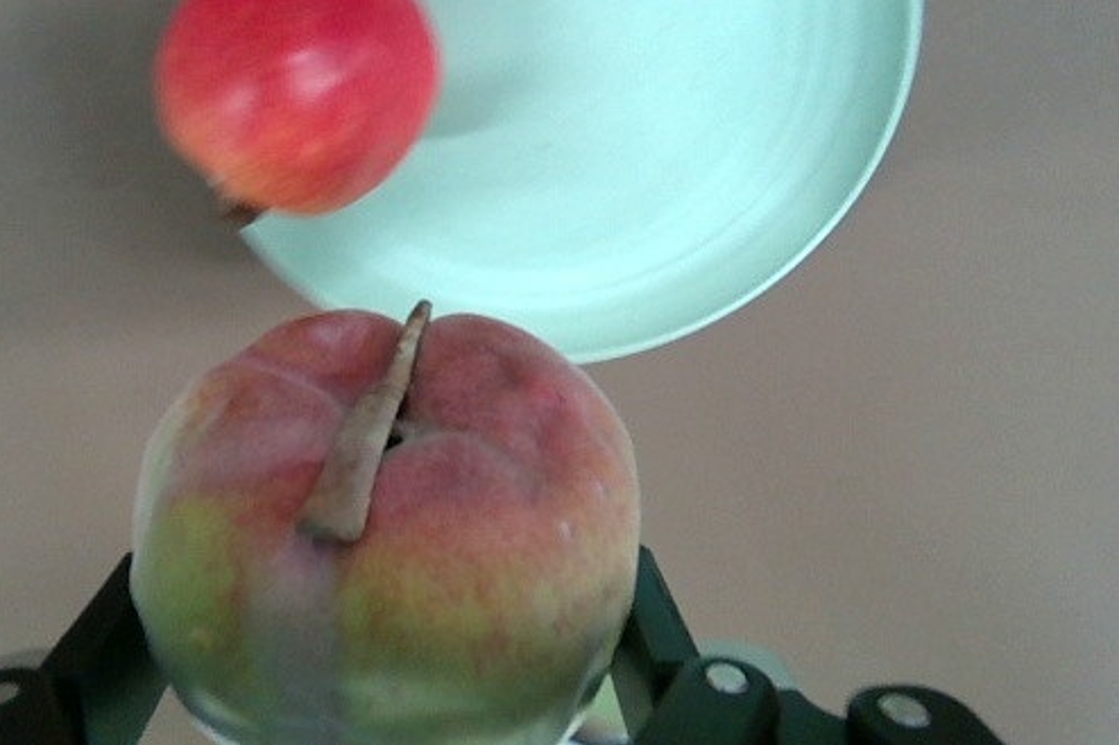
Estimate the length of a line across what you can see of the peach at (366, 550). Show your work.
Real span ≈ 7.4 cm
Edges: (137, 550), (637, 550)
Apparent span = 637 − 137 = 500 px
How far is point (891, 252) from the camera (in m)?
0.335
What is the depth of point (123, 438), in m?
0.411
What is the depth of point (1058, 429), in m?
0.390
